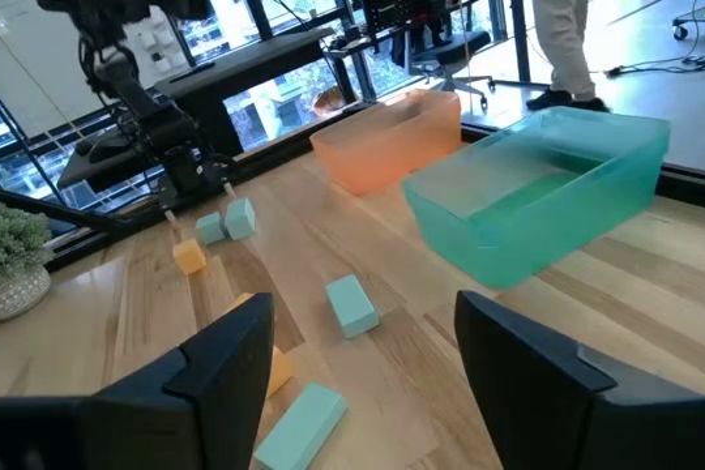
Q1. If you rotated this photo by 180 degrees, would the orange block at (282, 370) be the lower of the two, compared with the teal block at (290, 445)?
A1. yes

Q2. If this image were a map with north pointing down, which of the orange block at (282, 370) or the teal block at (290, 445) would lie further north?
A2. the teal block

